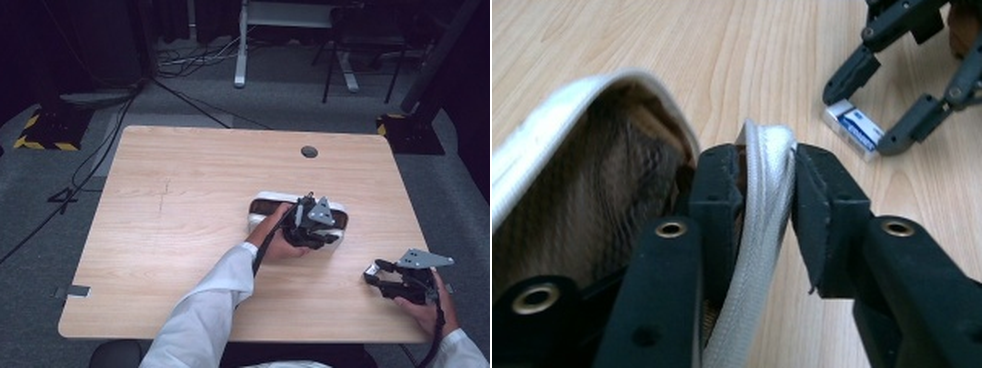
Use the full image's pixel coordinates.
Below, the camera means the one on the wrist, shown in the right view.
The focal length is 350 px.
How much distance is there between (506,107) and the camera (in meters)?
0.265

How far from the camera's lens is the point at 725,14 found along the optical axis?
1.016 feet

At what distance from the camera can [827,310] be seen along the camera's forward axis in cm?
17.0

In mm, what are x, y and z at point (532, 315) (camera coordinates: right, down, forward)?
(-33, 21, 57)

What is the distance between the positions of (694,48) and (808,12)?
0.104 metres

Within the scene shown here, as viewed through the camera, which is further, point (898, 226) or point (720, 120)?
point (720, 120)

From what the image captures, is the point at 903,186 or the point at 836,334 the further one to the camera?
the point at 903,186

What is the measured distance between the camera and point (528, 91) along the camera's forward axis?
0.273 metres

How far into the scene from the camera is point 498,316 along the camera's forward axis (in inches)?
2.23

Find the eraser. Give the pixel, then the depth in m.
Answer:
(853,129), 0.214 m

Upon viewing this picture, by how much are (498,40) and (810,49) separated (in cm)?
27.2

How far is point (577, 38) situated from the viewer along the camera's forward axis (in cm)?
30.5

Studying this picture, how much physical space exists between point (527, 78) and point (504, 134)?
5.7 cm

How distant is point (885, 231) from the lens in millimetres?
74

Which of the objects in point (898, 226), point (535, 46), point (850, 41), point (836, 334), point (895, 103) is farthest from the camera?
point (535, 46)

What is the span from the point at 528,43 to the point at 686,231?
12.48 inches

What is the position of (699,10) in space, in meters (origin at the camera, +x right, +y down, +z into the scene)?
(-0.033, -0.155, 0.314)

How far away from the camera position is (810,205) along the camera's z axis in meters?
0.091
